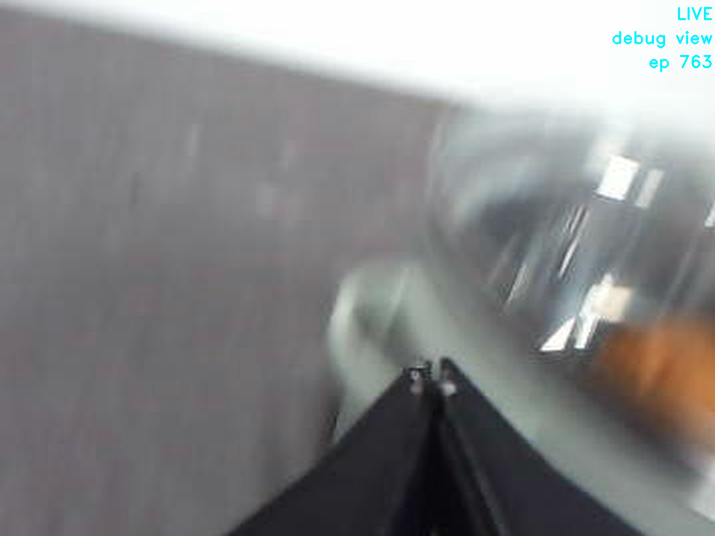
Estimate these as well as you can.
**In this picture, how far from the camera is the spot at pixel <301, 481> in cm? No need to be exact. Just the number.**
10

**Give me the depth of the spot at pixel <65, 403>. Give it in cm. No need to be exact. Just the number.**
38

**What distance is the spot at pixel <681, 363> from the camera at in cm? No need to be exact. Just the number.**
34

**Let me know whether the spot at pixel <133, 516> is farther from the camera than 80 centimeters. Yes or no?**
no

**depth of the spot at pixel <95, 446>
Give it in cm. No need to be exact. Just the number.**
37

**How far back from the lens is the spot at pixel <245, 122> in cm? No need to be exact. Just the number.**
67

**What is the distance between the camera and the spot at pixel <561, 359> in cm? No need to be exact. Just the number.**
23

